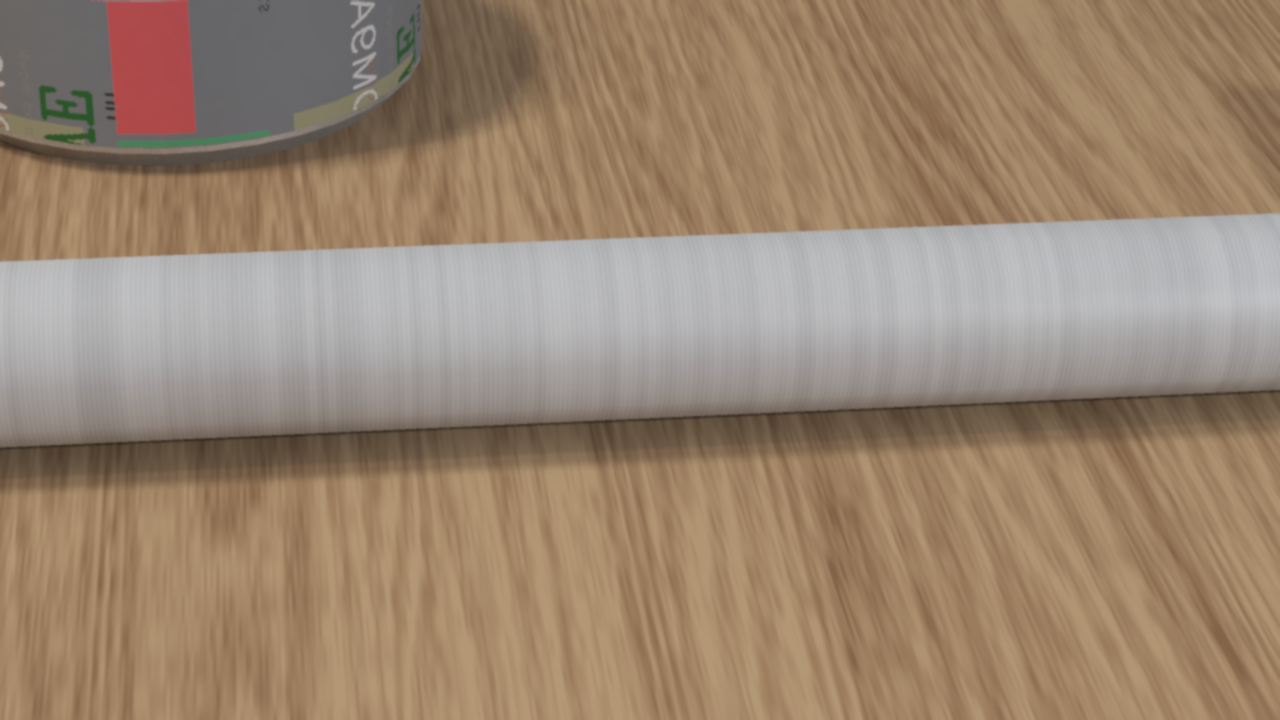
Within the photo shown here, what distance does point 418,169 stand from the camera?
46.7cm

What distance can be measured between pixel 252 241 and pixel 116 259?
0.06 m

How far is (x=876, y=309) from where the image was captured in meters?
0.39

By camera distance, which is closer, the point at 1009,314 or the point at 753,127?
the point at 1009,314

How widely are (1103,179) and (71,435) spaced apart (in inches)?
7.03

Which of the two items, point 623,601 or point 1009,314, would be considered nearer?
point 623,601

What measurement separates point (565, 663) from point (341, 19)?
154 millimetres

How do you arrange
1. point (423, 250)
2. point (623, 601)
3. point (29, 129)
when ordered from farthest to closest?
point (29, 129), point (423, 250), point (623, 601)

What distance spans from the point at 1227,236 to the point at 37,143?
0.19 meters

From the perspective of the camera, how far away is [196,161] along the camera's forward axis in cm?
46.6

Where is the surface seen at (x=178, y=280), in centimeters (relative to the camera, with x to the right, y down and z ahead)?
(-6.0, -1.0, 37.8)

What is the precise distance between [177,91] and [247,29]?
15 millimetres

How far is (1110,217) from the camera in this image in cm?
45.6

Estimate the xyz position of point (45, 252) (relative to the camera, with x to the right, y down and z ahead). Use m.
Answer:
(-0.090, -0.016, 0.439)

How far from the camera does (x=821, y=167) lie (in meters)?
0.47

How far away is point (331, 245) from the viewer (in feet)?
1.45

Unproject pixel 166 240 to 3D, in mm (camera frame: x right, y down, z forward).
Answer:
(-73, -18, 443)

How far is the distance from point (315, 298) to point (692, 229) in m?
0.09

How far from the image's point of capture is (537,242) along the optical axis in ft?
1.28

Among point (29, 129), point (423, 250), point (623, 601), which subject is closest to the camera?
point (623, 601)

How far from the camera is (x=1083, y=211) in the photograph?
0.46 meters

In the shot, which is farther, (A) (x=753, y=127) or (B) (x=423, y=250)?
(A) (x=753, y=127)

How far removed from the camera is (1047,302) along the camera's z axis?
1.272 ft
